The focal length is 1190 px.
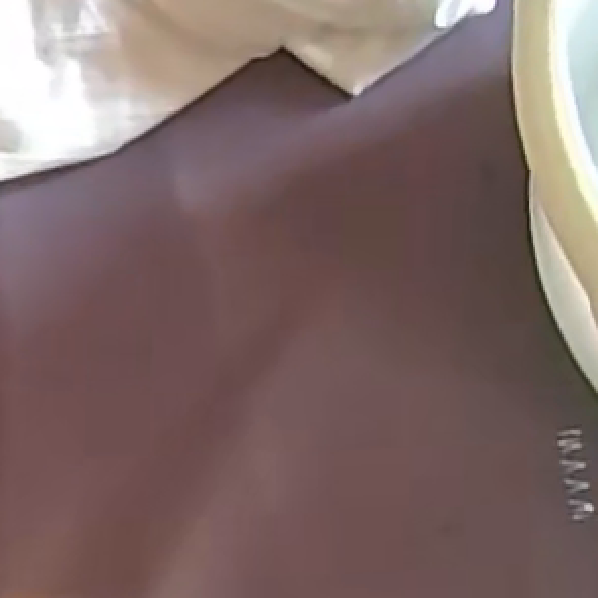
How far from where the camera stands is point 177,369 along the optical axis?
0.842 ft

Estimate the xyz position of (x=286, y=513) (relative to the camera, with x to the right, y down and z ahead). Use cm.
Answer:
(-0.3, 4.4, 24.4)

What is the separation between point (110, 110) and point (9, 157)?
2.4 centimetres

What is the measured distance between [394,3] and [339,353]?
0.080 m

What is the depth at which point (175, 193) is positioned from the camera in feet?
0.893

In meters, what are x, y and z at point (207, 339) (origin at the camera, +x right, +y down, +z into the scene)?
(-0.019, 0.009, 0.259)

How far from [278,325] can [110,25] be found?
77mm

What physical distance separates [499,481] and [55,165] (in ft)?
0.395

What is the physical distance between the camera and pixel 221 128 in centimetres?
28.0

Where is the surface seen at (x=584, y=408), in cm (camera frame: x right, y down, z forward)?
(6.0, 2.3, 24.7)

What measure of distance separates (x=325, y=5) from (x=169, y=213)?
2.26 inches

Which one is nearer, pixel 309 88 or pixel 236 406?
pixel 236 406

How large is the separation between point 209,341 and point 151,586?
0.053 meters

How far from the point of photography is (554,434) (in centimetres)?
24.7

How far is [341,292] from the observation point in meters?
0.261

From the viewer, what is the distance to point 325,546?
243 millimetres

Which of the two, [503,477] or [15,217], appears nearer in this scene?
[503,477]

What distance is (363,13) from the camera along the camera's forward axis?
271 mm

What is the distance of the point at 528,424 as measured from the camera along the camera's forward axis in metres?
0.248

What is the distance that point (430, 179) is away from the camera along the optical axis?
0.883 ft
